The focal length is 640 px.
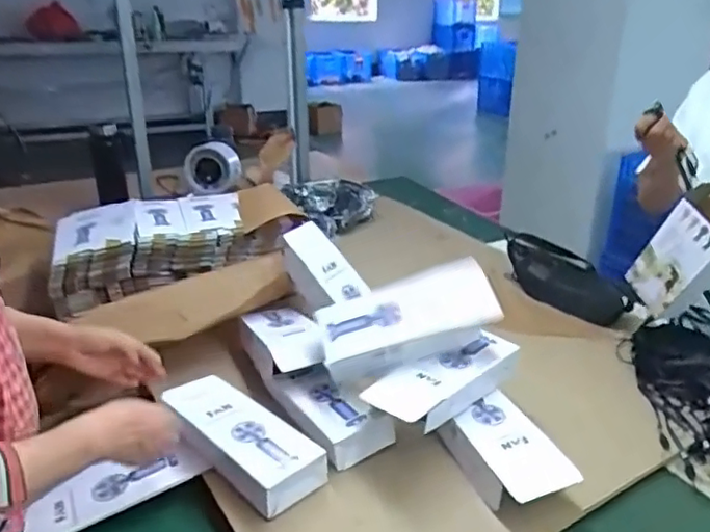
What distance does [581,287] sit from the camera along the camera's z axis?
132.0 centimetres

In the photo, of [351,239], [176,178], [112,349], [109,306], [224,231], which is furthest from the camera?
[176,178]

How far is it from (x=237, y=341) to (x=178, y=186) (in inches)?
47.95

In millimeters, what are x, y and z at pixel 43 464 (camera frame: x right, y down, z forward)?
(-317, 203, 665)

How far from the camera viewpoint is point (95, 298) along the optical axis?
121.6cm

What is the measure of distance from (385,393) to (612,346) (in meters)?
0.521

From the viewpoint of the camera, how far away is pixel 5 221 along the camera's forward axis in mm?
1470

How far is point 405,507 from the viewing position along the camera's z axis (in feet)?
2.683

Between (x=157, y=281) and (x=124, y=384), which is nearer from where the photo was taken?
(x=124, y=384)

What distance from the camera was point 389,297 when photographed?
922mm

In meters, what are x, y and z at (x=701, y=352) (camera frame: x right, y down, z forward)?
(0.577, 0.145, 1.049)

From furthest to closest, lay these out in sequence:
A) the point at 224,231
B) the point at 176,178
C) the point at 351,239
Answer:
the point at 176,178
the point at 351,239
the point at 224,231

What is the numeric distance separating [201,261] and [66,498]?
521 millimetres

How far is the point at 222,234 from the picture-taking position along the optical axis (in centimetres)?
128.0

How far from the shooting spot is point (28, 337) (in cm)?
94.1

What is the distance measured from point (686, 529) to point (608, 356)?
379 mm

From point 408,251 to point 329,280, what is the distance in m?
0.624

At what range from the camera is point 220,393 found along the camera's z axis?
3.113 ft

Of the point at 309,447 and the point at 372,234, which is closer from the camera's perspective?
the point at 309,447

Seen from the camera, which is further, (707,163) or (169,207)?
(169,207)

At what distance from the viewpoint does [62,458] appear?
0.674 meters

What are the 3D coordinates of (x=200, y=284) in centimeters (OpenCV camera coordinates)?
(-28.4, 3.3, 118.9)

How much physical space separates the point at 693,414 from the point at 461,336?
39.3 cm
